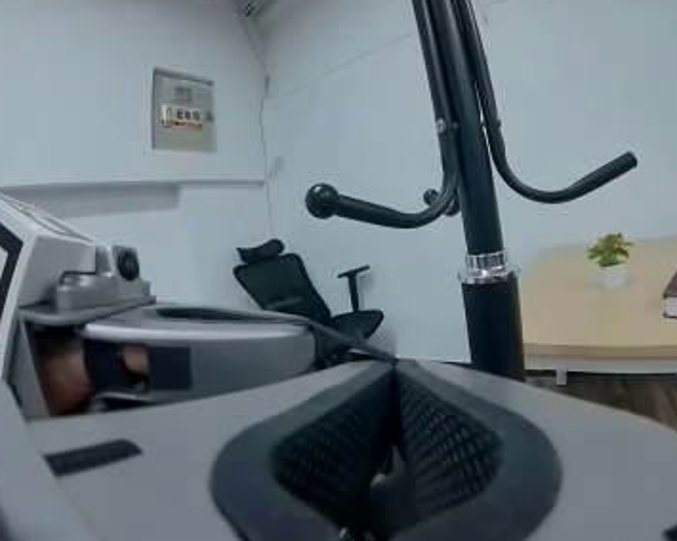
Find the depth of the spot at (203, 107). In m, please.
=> 1.79 metres
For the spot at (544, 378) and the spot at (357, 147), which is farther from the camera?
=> the spot at (357, 147)
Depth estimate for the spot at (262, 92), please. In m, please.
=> 2.13 metres
